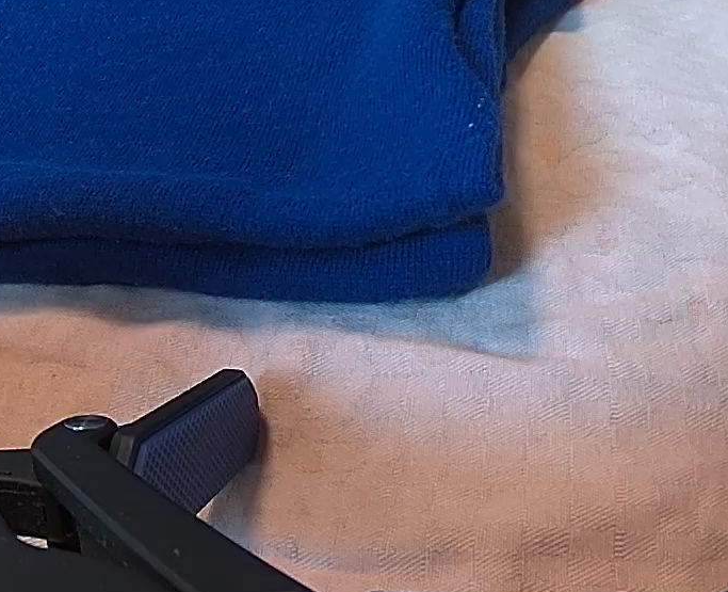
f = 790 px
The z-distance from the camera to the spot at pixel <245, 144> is 0.180 meters.
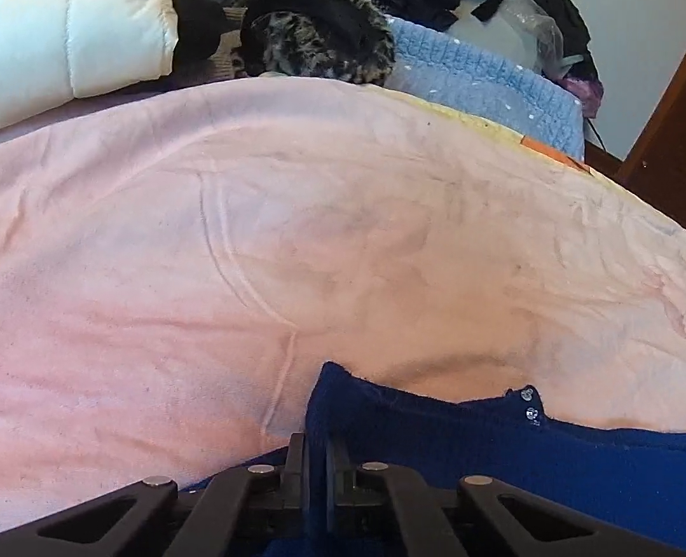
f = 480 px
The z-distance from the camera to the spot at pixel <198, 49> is 0.336 meters.
